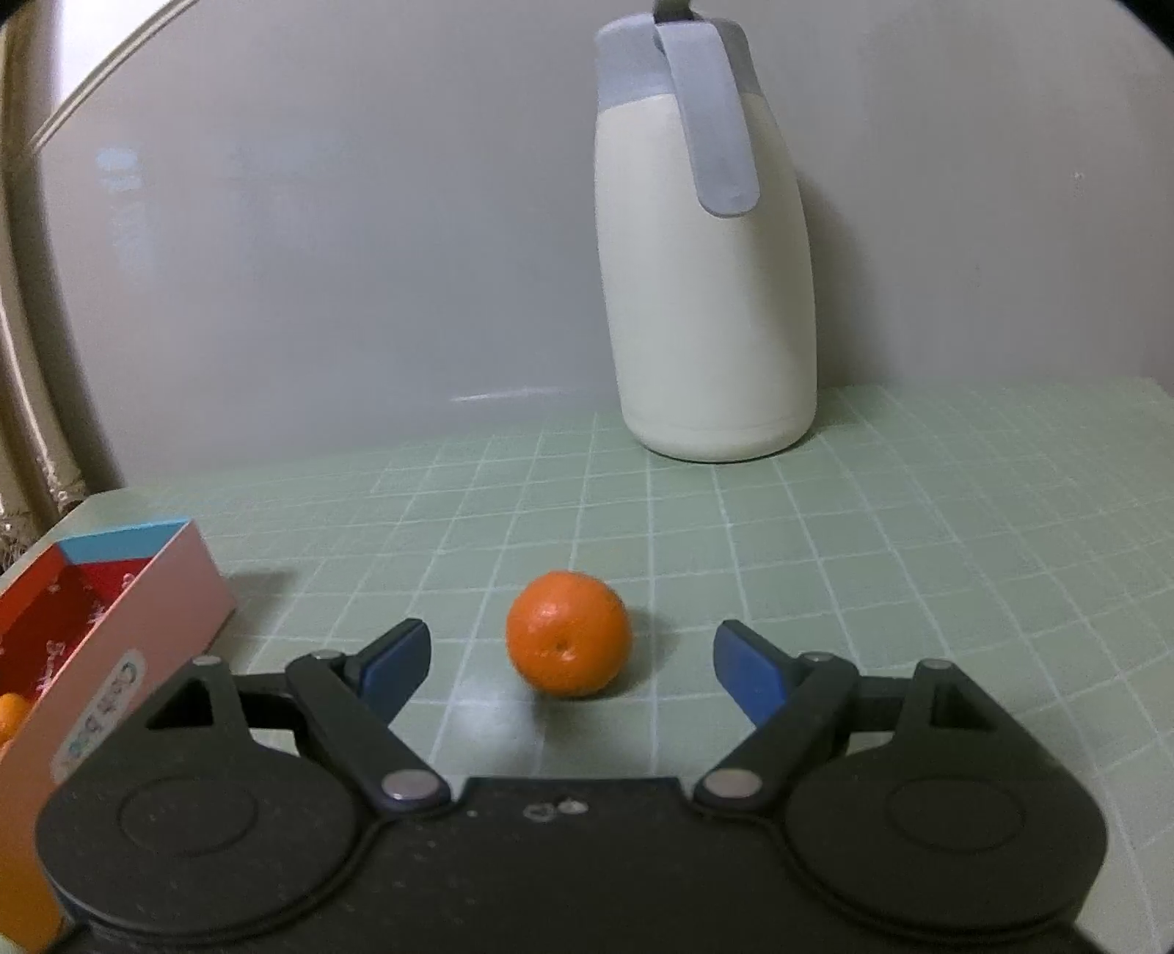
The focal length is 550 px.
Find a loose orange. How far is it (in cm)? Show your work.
Position in the image: (569, 643)
Edges: (505, 634), (632, 634)
Span in pixels = 632 - 505 = 127 px
True span ≈ 4.1 cm
Depth = focal length × true span / span in pixels = 550 × 4.1 / 127 = 17.8 cm
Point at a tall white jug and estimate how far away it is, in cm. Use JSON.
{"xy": [709, 243], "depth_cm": 24.4}
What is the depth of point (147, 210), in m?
0.392
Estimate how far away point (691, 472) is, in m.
0.309
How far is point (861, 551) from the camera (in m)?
0.219
